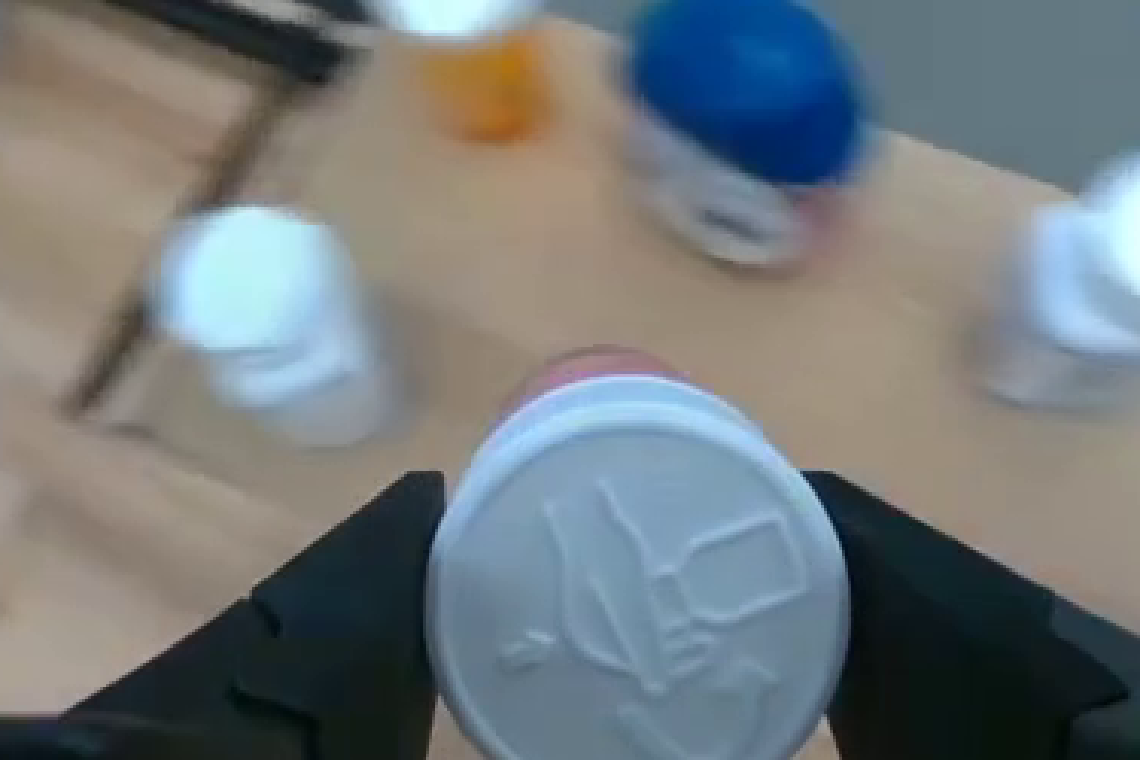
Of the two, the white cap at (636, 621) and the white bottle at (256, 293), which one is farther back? The white bottle.
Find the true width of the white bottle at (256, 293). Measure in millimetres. 42 millimetres.
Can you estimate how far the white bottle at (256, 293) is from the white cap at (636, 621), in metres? 0.181 metres.
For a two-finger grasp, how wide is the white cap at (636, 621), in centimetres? 3.9 centimetres.
